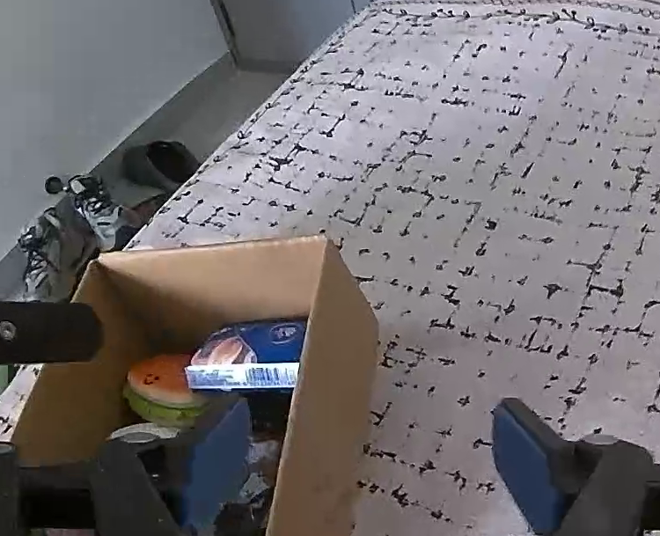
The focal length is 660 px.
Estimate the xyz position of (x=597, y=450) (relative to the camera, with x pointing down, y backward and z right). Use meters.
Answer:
(0.027, -0.089, 0.039)

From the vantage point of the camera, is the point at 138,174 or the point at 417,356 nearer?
the point at 417,356

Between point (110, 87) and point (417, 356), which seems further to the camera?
point (110, 87)

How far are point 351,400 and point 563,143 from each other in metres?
0.279

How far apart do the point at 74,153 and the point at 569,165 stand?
1312 mm

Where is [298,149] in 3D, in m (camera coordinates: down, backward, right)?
(-0.103, -0.563, -0.027)

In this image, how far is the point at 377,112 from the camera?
0.566 metres

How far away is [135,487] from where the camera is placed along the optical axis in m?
0.079

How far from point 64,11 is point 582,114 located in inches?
50.44

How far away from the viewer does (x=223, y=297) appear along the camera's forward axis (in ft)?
1.236

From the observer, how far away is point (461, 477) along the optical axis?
31.6cm

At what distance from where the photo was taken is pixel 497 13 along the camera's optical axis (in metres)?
0.626

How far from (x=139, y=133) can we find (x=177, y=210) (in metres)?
1.146

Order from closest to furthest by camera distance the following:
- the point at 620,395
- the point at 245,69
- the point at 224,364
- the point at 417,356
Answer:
1. the point at 620,395
2. the point at 224,364
3. the point at 417,356
4. the point at 245,69

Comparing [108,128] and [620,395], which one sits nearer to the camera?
[620,395]

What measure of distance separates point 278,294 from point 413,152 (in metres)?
0.210

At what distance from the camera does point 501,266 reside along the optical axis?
0.406 m

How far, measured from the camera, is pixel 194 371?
1.163ft

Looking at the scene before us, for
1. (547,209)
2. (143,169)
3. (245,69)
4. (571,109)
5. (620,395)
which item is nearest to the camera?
(620,395)

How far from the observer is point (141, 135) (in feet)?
5.255

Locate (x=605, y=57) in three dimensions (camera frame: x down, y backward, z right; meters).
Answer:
(-0.187, -0.526, 0.243)

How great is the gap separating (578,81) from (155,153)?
1.152 meters

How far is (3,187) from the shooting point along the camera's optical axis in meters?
1.348
